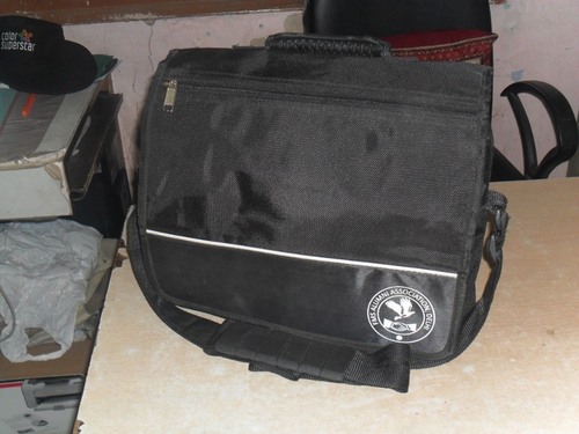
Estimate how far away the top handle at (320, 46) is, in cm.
82.9
